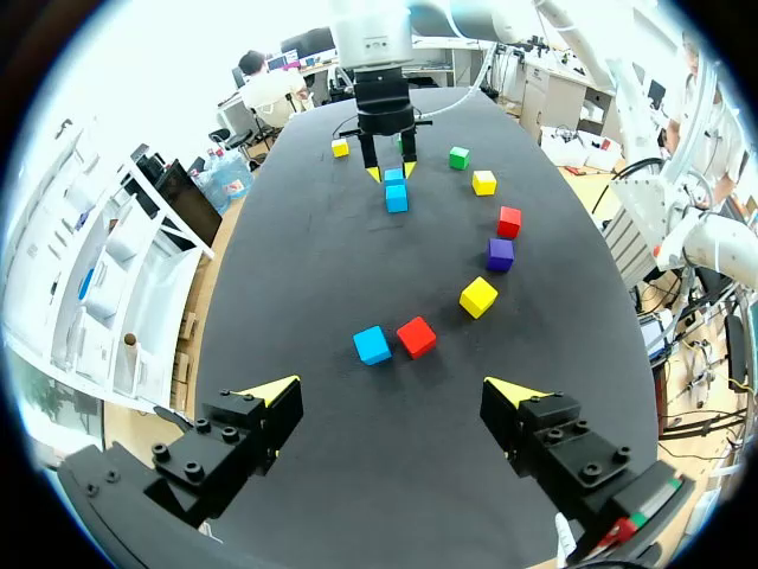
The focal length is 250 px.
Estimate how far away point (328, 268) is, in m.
0.343
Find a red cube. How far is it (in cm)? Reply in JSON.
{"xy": [417, 337], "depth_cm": 25.1}
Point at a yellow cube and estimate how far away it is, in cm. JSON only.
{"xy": [477, 296], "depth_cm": 26.1}
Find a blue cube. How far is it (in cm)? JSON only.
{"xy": [372, 346], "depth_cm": 25.3}
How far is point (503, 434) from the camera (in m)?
0.076
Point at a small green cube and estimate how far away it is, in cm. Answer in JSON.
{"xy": [458, 154], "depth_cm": 38.7}
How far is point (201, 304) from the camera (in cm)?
130.3
